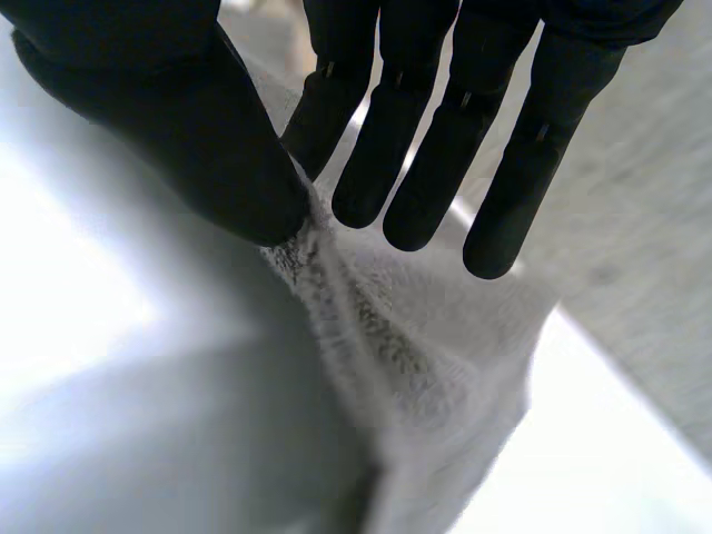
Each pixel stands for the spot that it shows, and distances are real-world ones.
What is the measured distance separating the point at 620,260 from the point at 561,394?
0.745 feet

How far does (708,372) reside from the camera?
0.47 m

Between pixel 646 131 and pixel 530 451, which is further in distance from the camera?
pixel 646 131

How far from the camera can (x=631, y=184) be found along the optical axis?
1.702ft

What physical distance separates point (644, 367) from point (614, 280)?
107 mm

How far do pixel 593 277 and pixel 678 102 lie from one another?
21.9 centimetres

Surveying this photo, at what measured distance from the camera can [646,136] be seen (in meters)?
0.51

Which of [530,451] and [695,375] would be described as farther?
[695,375]

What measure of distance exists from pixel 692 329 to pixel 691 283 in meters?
0.05

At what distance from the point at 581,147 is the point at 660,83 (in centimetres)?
10.3

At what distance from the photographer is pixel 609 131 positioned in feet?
1.76

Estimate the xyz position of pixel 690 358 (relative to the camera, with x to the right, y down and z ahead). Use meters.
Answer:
(0.377, 0.106, 0.483)

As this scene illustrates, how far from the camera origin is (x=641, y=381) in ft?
1.70

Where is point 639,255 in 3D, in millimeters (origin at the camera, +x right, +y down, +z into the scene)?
(338, -9, 511)

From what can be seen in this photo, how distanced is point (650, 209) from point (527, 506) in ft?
1.32

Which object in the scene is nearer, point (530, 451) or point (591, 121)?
point (530, 451)

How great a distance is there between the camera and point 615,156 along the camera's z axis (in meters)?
0.53

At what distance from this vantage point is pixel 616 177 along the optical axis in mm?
530

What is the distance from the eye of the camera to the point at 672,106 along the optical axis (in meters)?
0.50

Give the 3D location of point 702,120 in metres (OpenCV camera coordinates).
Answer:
(0.389, -0.159, 0.482)

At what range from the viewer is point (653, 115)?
508 millimetres
